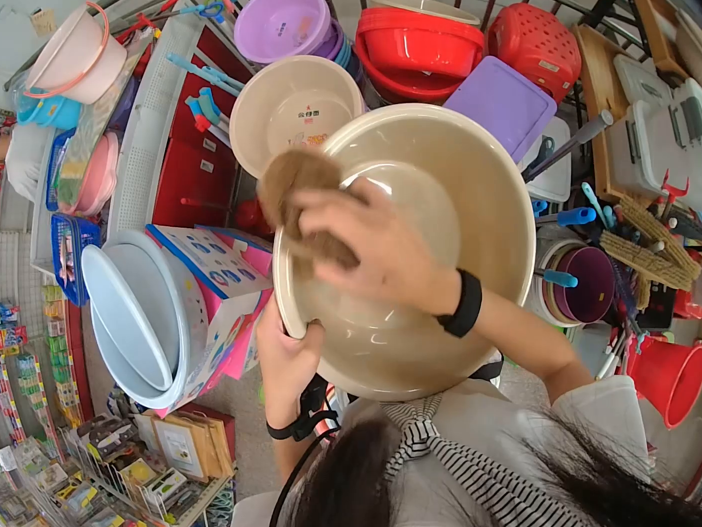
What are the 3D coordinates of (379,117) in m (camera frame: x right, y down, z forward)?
(0.032, -0.147, 0.285)

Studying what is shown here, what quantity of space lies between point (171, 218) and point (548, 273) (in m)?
1.047

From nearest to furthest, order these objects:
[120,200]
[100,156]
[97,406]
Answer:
[100,156] < [120,200] < [97,406]

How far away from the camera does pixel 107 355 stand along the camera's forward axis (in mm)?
562

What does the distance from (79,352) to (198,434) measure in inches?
55.81

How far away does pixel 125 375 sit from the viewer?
1.815 feet

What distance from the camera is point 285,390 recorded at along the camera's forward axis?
27.9 cm

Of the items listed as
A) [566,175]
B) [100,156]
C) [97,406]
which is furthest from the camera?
[97,406]

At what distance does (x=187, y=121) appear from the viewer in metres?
0.924

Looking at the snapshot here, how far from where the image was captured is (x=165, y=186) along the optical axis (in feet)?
2.863

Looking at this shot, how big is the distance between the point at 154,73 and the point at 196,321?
823 millimetres

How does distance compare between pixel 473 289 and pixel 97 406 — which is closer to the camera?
pixel 473 289

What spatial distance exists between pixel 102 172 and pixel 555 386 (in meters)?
1.114

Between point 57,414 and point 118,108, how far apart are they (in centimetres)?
253.9

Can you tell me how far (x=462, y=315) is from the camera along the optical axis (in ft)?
0.880

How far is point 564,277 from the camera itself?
1.398 ft

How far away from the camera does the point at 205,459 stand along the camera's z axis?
124.1cm

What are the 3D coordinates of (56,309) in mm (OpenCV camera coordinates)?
(-2106, 321, 1418)

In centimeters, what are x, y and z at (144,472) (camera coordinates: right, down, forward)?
(-94.3, 99.6, 94.3)

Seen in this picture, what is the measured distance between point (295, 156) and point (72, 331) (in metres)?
2.473

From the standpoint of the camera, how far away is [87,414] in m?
1.589

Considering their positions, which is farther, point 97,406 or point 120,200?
point 97,406

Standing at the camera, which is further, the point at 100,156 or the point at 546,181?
the point at 546,181
